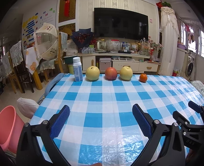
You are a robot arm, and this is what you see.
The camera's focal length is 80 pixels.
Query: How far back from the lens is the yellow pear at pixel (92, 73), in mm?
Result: Estimated at 415 mm.
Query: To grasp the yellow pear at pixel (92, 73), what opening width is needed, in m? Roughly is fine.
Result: roughly 0.08 m
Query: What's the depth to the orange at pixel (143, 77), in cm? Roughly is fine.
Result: It's 41 cm away.
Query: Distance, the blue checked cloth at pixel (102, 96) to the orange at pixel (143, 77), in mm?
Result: Somewhere around 273 mm.
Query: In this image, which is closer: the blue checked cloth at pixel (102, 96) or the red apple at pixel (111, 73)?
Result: Pretty sure it's the blue checked cloth.
